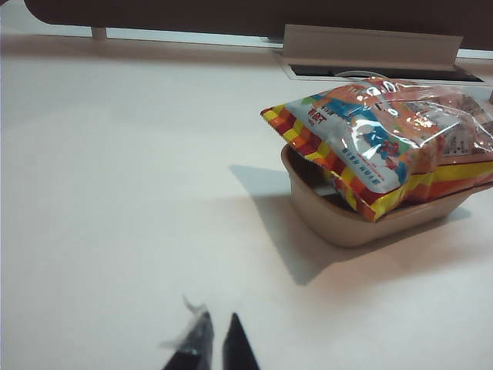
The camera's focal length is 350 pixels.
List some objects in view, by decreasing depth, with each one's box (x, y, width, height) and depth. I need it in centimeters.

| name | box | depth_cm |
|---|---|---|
| beige plastic container | [281, 145, 212, 102] | 25.2 |
| colorful snack bag | [261, 77, 232, 144] | 22.8 |

